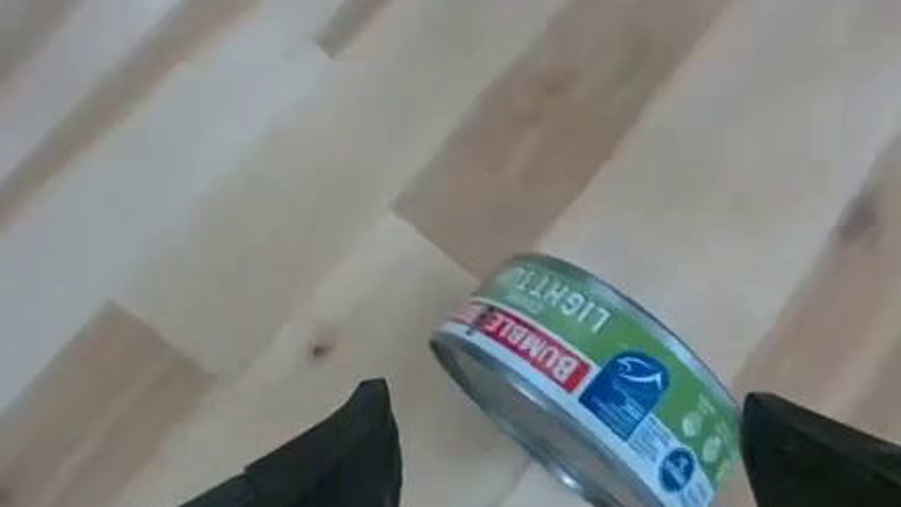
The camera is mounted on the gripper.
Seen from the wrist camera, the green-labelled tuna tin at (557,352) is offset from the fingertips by 0.3 centimeters left.
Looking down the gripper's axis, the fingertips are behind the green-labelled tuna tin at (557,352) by 3.8 centimeters.
